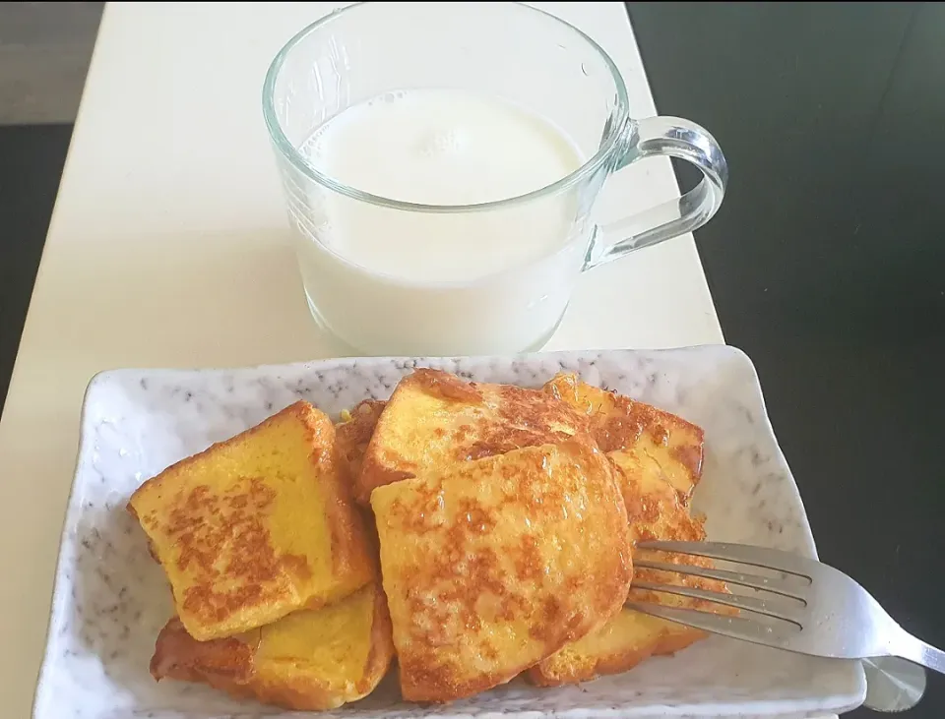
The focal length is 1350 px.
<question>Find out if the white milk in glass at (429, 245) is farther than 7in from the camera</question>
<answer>yes</answer>
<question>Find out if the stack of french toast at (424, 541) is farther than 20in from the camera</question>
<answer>no</answer>
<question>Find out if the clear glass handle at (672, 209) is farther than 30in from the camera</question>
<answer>no</answer>
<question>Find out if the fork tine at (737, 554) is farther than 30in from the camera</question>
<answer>no</answer>
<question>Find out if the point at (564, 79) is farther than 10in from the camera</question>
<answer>yes</answer>
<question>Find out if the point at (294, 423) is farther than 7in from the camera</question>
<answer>yes</answer>
